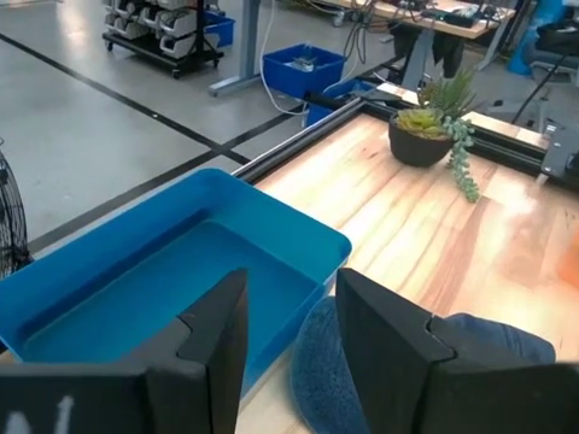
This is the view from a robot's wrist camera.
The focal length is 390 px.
- Need to align with the blue hat near <323, 376>: what's my horizontal and vertical correction?
(a) right by 4 centimetres and up by 15 centimetres (b) left by 4 centimetres and down by 15 centimetres (c) left by 4 centimetres and up by 15 centimetres (d) right by 4 centimetres and down by 15 centimetres
- d
- Sideways distance, fingertips to the bin near <171, 271>?
(a) left by 10 centimetres (b) right by 10 centimetres
- a
